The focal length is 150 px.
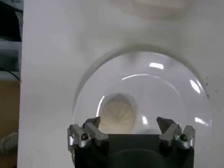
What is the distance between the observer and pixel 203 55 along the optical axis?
35.7 cm

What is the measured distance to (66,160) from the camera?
0.349 m

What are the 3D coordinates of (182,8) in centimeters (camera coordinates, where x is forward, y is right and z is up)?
(36.0, 17.2, 18.4)

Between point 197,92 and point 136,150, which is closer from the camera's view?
point 136,150

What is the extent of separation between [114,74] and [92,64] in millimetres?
57

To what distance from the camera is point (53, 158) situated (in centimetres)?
34.9

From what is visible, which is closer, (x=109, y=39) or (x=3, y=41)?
(x=109, y=39)

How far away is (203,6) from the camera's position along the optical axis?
1.181ft

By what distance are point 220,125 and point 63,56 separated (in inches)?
16.36

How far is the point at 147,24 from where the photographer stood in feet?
1.177

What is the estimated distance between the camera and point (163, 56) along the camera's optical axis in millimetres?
337

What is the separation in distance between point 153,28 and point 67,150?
34.8 centimetres

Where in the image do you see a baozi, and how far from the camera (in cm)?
[117,114], 34.8 cm

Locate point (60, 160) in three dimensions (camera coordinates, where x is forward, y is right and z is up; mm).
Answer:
(349, -117, -175)

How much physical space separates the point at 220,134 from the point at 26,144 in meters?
0.461

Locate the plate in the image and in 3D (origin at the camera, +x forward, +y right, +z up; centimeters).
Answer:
(157,87), at (35.1, 10.7, -0.8)

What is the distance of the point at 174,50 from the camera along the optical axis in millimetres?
357

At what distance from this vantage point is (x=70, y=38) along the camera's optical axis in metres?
0.359

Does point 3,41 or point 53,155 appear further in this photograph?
point 3,41
